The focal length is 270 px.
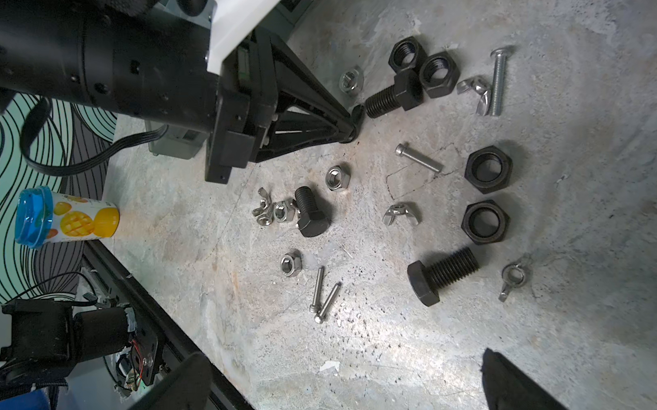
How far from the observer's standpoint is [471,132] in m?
0.180

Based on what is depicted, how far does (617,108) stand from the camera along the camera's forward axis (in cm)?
13.8

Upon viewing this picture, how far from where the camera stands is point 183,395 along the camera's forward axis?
3.28 inches

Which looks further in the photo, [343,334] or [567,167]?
[343,334]

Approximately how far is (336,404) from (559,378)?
154mm

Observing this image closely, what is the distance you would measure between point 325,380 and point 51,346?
362 millimetres

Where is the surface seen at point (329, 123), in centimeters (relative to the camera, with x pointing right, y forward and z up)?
(0.1, 21.2, 5.8)

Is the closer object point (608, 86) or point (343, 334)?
point (608, 86)

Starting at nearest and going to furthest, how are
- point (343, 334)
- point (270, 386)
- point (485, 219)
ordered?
point (485, 219) → point (343, 334) → point (270, 386)

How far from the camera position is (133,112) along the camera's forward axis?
0.520 feet

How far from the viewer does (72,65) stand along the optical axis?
13.5 cm

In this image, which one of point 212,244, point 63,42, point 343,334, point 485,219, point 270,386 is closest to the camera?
point 63,42

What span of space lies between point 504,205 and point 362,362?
14.5 cm

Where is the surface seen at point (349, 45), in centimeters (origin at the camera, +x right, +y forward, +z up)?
(1.9, 24.8, 13.2)

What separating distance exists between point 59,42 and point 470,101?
0.731ft

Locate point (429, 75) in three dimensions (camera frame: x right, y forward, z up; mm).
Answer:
(72, 195, 85)

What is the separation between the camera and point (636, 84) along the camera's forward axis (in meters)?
0.135

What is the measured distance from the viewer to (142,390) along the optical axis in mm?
403

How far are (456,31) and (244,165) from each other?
0.170 meters

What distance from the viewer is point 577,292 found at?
13.9 cm

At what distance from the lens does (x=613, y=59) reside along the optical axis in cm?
14.2

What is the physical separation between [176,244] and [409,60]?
36.8cm

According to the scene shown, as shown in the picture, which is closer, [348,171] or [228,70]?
[228,70]
